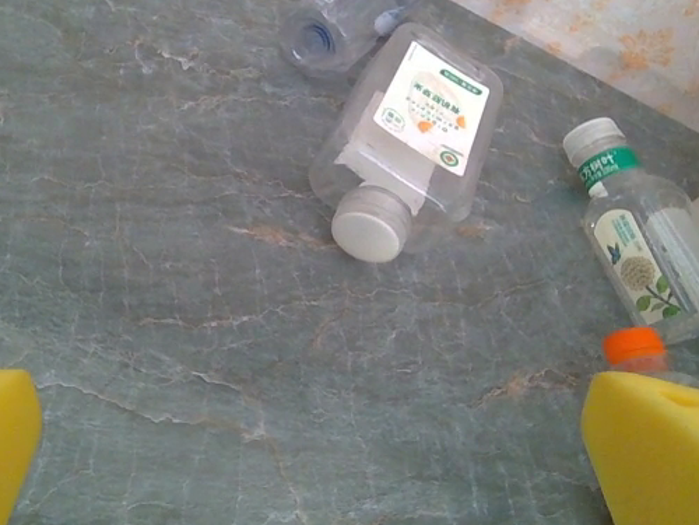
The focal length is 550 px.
Input: tool tip to the green-capped bottle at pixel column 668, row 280, distance please
Answer in inches. Number only.
Output: 13.4
